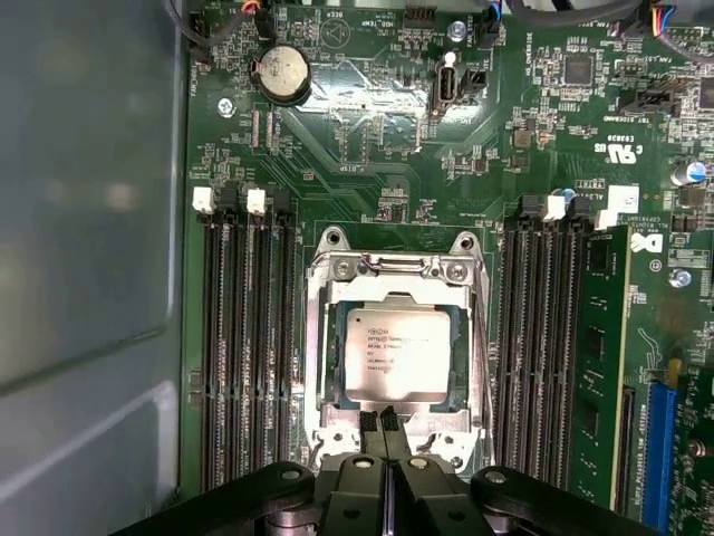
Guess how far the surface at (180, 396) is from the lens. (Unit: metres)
0.187m
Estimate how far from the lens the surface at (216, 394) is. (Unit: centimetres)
18.4cm
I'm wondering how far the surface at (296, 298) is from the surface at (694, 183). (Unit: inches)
6.9in
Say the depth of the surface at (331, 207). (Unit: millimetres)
184mm
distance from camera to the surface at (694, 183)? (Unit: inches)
7.3in
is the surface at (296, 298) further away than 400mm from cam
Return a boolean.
false
